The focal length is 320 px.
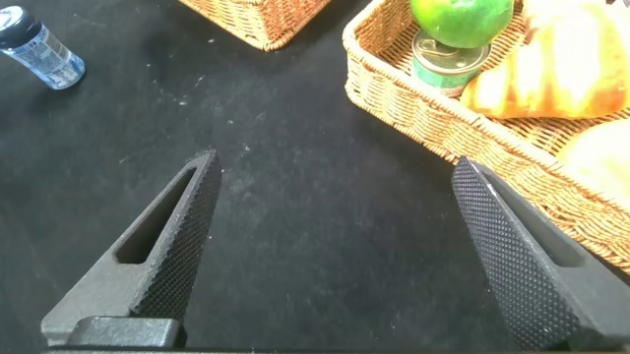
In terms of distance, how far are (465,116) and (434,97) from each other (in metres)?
0.025

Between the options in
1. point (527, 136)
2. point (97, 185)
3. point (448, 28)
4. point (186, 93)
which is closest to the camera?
point (448, 28)

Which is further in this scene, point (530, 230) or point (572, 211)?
point (572, 211)

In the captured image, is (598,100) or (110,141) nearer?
(598,100)

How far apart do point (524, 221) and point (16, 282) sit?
0.392 metres

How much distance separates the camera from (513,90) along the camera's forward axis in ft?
0.814

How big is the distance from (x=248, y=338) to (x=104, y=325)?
200 millimetres

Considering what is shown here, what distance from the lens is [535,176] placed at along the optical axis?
0.221 metres

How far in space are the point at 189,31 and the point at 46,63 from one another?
158 millimetres

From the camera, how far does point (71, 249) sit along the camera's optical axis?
293 millimetres

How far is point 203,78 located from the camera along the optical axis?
1.170 feet

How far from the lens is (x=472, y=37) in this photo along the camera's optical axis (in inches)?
9.76

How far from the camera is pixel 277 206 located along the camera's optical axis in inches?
11.20

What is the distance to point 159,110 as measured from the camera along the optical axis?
1.136 feet

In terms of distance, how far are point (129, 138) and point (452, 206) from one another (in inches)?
12.83

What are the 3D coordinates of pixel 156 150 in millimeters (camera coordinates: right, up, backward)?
(-160, 30, -325)

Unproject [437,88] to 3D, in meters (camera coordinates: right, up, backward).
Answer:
(0.112, 0.083, -0.286)

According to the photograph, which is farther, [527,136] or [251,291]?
[527,136]

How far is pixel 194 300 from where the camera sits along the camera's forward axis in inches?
10.26

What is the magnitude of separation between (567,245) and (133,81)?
0.420 m

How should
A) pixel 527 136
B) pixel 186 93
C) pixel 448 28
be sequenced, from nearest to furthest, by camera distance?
pixel 448 28 → pixel 527 136 → pixel 186 93

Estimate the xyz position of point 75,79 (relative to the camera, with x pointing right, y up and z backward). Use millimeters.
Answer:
(-283, 121, -377)

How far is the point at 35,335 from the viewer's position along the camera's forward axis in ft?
0.870
